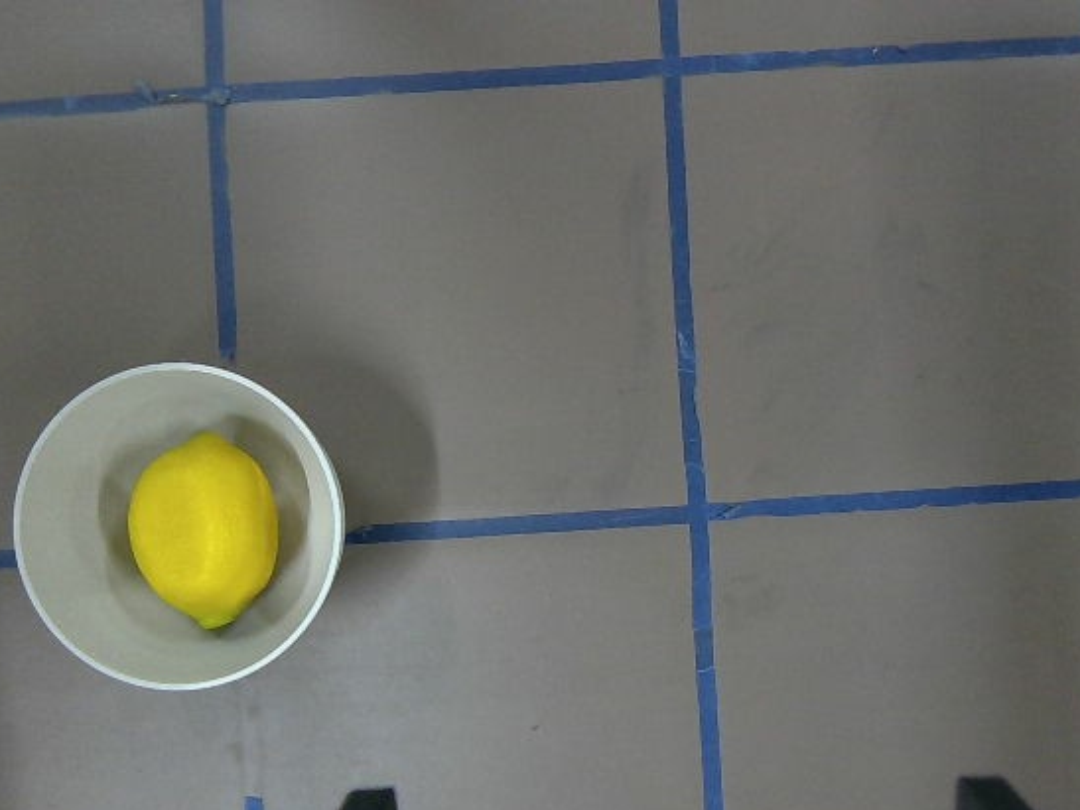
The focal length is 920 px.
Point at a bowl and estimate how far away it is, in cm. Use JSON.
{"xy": [93, 600], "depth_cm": 44.4}
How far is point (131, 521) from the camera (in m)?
0.439
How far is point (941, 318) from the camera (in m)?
0.493
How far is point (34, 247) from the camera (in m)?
0.487
